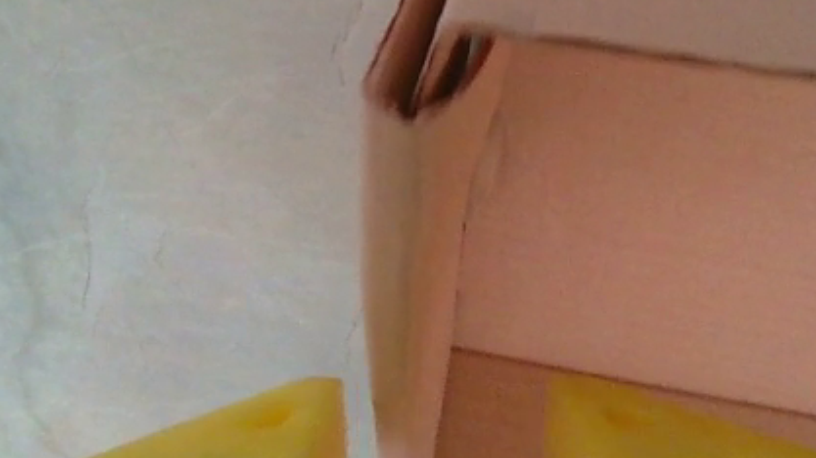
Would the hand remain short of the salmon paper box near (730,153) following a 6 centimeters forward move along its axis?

nope

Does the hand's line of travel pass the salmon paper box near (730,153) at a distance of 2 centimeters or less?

nope

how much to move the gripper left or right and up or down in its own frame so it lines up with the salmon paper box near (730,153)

right 4.1 centimeters; up 2.0 centimeters

